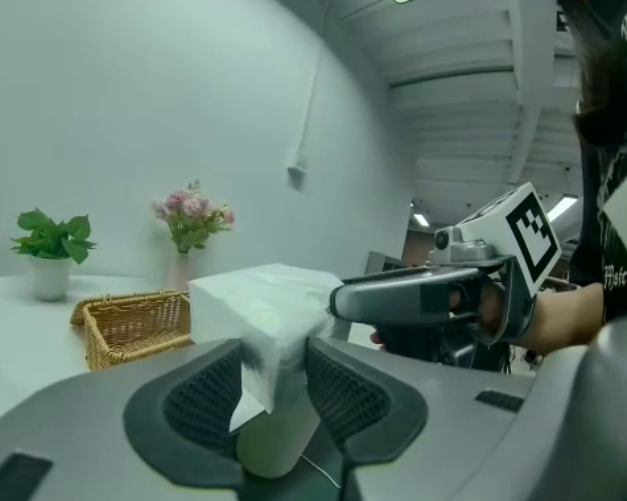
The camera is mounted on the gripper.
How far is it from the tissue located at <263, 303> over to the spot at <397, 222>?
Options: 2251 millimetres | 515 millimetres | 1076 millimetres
2251 millimetres

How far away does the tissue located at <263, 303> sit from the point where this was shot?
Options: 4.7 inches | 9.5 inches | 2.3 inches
4.7 inches

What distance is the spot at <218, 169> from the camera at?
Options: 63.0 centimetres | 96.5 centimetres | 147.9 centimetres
63.0 centimetres

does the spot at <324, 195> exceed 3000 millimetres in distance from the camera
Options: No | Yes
No

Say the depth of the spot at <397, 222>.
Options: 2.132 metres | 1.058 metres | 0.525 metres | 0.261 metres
2.132 metres

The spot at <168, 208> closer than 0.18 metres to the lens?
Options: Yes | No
No

